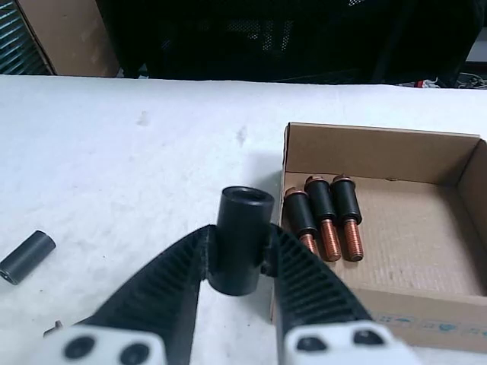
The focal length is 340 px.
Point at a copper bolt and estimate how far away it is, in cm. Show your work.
Position in the image: (352, 236)
Opposite edges: (349, 220), (358, 260)
Span in pixels = √((358 - 349)² + (260 - 220)²) = 41 px
Physical span ≈ 2.9 cm
Depth = focal length · physical span / span in pixels = 340 · 2.9 / 41 = 24.0 cm
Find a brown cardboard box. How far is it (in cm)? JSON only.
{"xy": [68, 30], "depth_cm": 98.3}
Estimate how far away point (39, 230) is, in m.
0.237
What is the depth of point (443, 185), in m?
0.291
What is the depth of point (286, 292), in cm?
9.6
